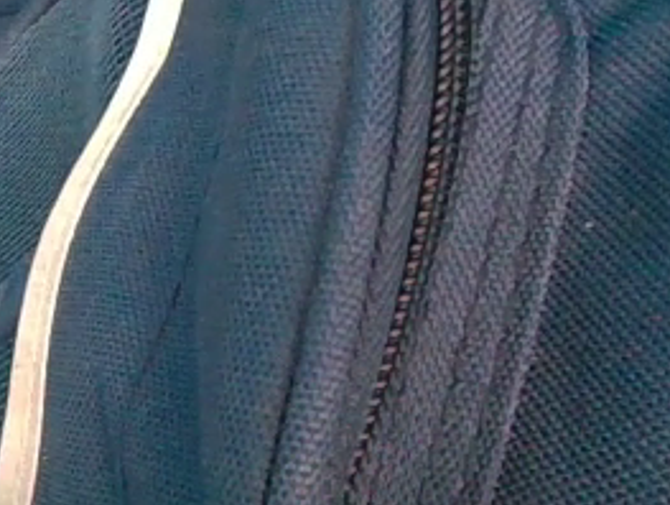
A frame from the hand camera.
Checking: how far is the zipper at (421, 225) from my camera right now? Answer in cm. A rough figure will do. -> 9 centimeters
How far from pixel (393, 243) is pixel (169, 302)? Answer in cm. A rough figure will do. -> 3 centimeters
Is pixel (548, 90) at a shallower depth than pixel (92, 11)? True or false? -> true
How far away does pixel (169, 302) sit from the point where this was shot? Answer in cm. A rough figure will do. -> 11 centimeters
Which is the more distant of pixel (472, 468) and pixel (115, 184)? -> pixel (115, 184)
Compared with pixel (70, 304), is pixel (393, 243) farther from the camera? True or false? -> false
